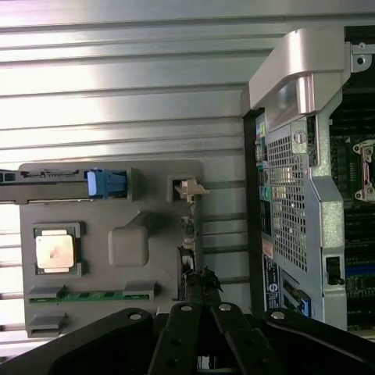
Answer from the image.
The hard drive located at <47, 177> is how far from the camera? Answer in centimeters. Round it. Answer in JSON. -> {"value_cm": 22}
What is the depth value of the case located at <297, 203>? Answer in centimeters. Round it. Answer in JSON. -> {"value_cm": 25}
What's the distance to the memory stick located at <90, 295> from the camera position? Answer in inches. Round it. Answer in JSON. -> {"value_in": 14}
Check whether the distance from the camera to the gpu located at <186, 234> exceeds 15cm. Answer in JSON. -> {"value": true}
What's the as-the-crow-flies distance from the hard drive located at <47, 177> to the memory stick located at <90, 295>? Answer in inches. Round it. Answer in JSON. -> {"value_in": 7}
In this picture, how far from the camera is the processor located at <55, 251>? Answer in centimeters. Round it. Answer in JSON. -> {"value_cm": 35}
